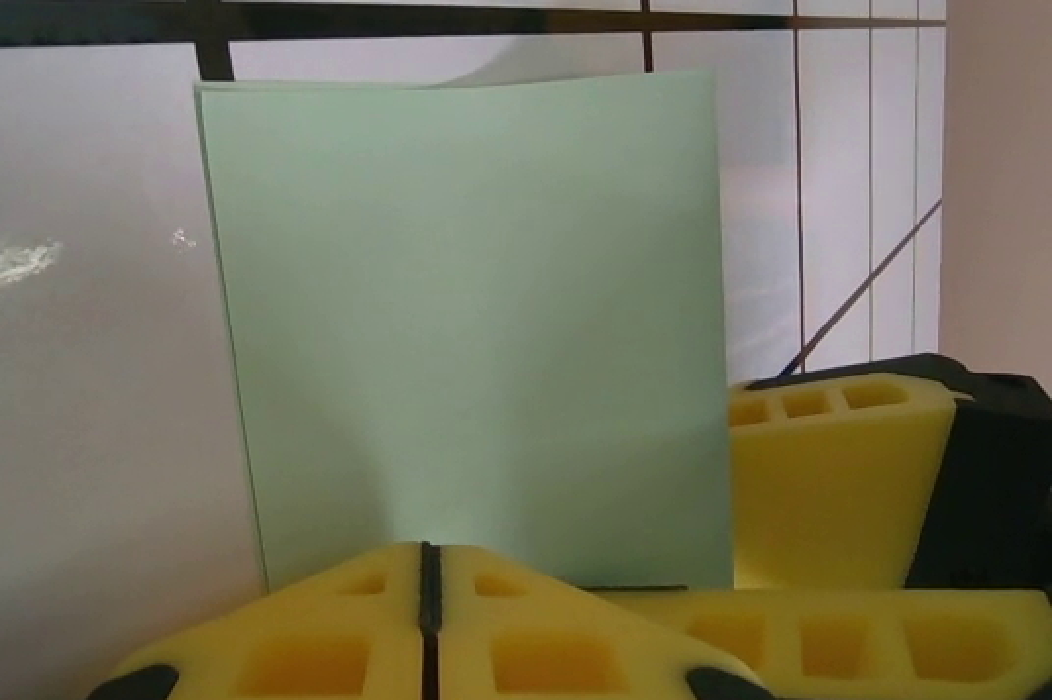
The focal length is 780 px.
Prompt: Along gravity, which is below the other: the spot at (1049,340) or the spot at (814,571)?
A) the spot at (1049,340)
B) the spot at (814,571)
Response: B

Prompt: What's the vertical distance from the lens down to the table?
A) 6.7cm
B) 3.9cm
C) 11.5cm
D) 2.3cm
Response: A

